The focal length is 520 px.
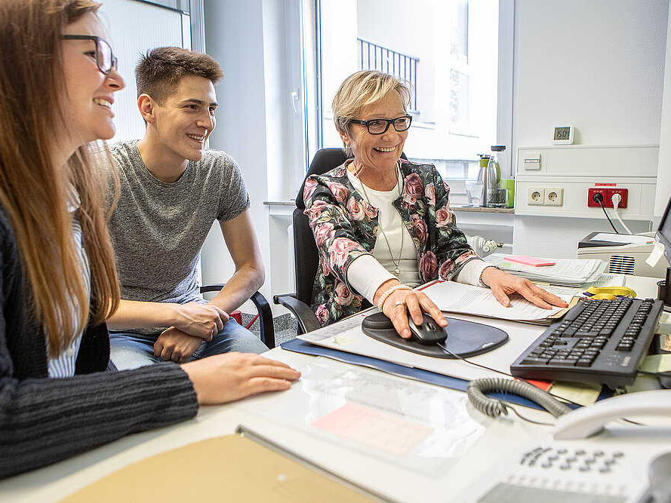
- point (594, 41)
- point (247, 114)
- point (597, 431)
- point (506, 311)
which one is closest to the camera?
point (597, 431)

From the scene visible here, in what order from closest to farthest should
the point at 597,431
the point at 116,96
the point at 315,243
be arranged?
the point at 597,431 → the point at 315,243 → the point at 116,96

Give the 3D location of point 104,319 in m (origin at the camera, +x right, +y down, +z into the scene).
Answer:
(-0.42, 0.12, 0.96)

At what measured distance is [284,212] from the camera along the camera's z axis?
3.09 metres

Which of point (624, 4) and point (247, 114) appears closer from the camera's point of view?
point (624, 4)

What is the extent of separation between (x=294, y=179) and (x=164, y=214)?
1618 mm

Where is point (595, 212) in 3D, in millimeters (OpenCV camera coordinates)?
(992, -149, 1961)

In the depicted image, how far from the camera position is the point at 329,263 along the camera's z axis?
1.39 metres

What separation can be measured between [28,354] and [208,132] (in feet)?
4.06

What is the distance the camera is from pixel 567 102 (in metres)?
2.03

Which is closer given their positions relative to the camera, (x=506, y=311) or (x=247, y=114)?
(x=506, y=311)

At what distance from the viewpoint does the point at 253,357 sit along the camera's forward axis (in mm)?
784

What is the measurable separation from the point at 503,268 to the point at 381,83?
652 millimetres

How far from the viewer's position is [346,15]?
9.91 feet

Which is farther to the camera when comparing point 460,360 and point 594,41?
point 594,41

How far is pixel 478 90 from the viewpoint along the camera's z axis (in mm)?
2551

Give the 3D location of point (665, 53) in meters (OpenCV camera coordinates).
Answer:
(1.16, -0.70, 1.80)

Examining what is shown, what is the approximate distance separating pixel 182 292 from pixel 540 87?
62.6 inches

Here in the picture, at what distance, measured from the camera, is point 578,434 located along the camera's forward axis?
50cm

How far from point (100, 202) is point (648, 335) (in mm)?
994

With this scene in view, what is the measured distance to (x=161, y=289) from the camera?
1665 mm

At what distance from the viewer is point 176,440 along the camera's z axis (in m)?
0.63

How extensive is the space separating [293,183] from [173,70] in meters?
1.60
